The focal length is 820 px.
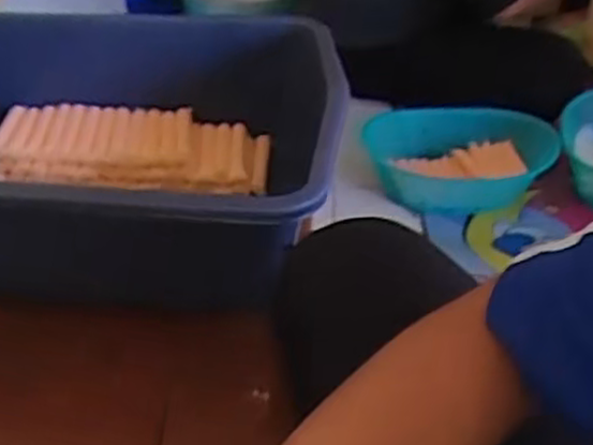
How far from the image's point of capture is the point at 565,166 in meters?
1.483

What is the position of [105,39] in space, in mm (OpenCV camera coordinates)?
(-222, -212, 964)

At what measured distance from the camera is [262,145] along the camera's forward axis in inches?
38.17

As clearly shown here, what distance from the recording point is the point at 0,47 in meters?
1.004

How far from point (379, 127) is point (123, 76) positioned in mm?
596

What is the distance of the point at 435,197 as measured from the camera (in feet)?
4.700

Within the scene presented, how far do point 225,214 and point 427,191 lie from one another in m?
0.830

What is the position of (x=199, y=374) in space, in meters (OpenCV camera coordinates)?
(-0.080, 0.127, 0.674)

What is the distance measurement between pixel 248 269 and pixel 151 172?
10.45 inches

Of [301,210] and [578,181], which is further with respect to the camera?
[578,181]

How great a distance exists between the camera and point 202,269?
68.2 centimetres

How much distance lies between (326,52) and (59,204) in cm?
45.2

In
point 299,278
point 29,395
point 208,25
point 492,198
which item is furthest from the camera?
point 492,198

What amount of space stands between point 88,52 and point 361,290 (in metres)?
0.564

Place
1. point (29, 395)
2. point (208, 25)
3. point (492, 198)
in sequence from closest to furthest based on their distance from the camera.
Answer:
point (29, 395)
point (208, 25)
point (492, 198)

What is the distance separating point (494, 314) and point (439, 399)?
6.5 cm

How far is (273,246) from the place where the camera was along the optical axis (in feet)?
2.137

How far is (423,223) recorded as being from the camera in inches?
58.68

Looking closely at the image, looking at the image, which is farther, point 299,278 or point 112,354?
point 112,354

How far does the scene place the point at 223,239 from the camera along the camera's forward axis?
65.5 cm

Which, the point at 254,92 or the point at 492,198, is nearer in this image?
the point at 254,92

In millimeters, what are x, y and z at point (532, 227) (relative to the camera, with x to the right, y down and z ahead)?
(391, 11, 1417)

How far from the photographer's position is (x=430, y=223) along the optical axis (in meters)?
1.488
